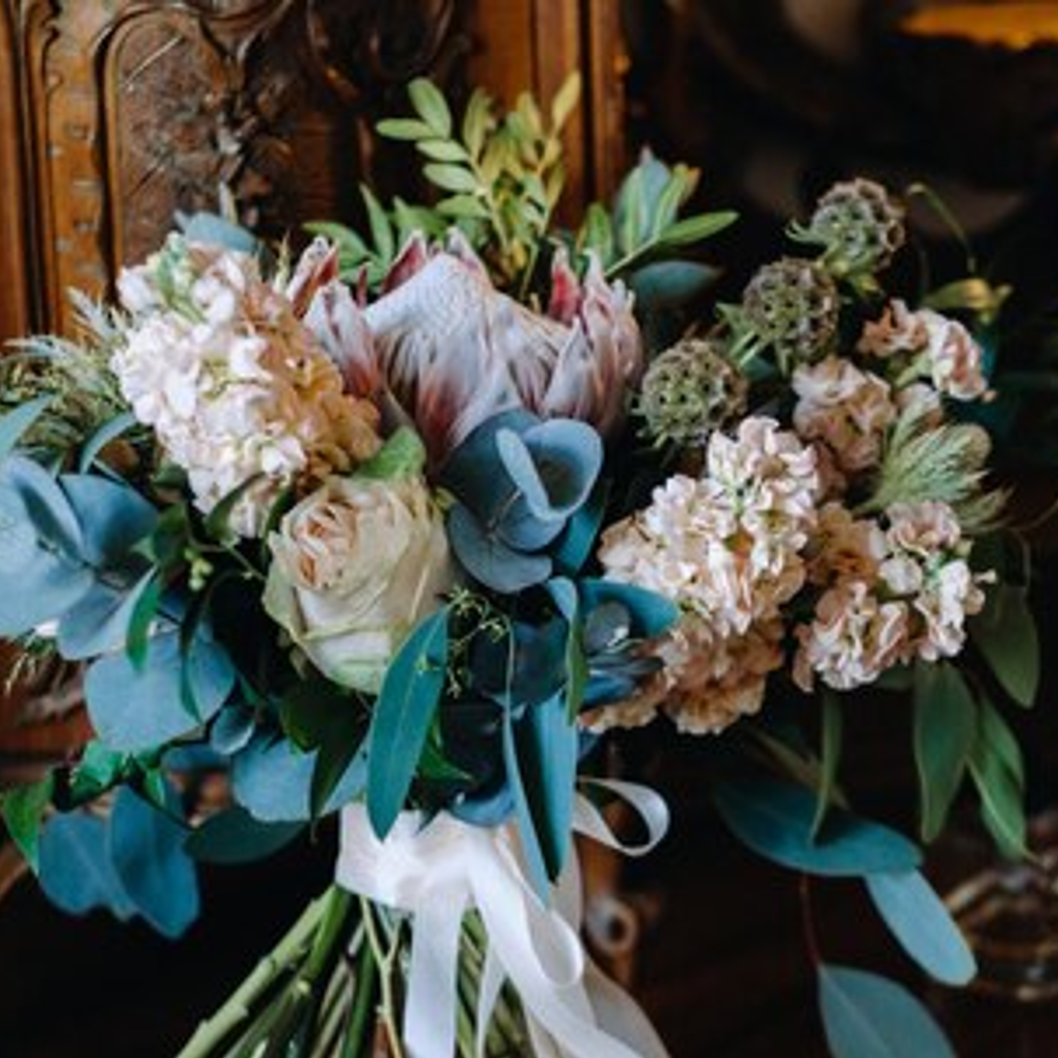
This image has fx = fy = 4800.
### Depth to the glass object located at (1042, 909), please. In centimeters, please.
170.1 centimeters

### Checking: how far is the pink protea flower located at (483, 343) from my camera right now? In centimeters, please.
135.9 centimeters

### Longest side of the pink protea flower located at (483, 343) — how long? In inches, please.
3.7 inches

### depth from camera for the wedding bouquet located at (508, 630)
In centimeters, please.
135.3 centimeters

